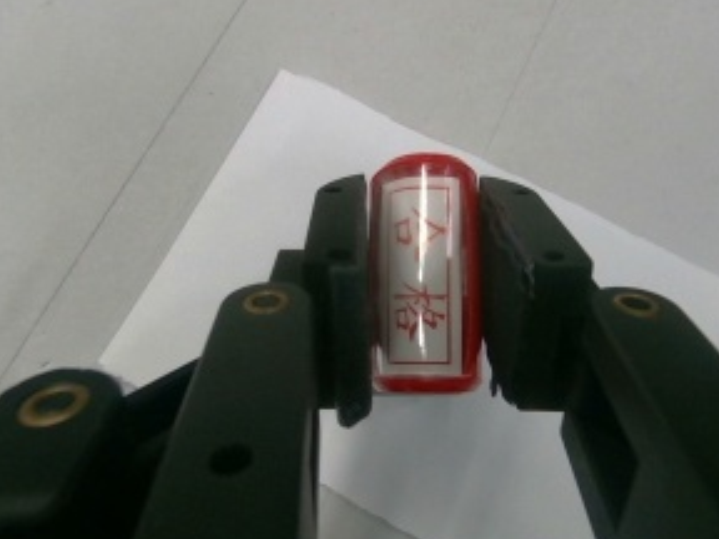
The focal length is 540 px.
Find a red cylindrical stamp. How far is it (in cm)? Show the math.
Position in the image: (423, 188)
Edge pixels: (422, 155), (427, 390)
Apparent size = sqrt((427 - 422)**2 + (390 - 155)**2) = 235 px
Real size ~ 4.6 cm
Distance = focal length * real size / apparent size = 540 * 4.6 / 235 = 10.6 cm
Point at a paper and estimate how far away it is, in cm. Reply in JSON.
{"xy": [453, 462], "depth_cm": 14.5}
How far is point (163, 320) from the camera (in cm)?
14.8
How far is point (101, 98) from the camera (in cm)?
16.4
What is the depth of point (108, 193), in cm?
15.8
